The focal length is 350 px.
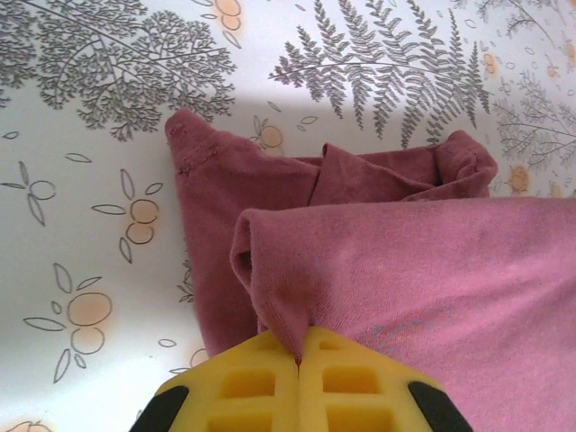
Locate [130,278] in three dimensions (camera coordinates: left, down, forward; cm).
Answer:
(5.6, 2.2, 12.2)

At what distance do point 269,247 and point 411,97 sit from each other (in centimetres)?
15.4

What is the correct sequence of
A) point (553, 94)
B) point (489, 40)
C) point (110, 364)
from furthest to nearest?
point (553, 94) > point (489, 40) > point (110, 364)

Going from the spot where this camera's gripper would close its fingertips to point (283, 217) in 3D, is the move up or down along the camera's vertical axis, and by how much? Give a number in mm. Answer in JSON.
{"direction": "up", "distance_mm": 34}

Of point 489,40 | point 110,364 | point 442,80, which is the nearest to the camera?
point 110,364

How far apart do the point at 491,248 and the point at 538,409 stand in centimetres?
7.4

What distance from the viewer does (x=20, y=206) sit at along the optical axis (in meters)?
0.11

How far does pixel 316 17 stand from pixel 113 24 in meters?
0.09

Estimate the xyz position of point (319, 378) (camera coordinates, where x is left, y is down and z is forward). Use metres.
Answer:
(-0.005, 0.031, 0.067)

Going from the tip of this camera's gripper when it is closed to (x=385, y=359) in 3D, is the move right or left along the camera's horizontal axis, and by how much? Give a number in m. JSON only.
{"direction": "right", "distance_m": 0.018}

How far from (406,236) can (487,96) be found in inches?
7.35

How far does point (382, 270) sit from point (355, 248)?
0.01 meters

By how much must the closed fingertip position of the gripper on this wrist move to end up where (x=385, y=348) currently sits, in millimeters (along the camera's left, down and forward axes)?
(-26, 4, 8)

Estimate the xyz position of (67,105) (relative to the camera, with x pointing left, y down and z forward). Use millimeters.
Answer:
(77, -38, 119)

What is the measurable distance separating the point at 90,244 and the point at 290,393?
0.09 meters

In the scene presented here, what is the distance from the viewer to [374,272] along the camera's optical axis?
0.302 feet

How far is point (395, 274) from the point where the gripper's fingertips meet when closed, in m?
0.03

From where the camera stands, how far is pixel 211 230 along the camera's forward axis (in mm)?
125

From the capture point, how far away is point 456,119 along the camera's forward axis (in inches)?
8.35

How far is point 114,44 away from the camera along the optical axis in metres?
0.13

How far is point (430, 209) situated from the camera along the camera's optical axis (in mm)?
100

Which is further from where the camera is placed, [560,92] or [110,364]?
[560,92]

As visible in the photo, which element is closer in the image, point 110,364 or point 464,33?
point 110,364

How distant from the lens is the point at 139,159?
12.7cm

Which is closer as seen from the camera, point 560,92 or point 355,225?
point 355,225

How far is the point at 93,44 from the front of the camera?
12.5 cm

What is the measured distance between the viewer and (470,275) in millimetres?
103
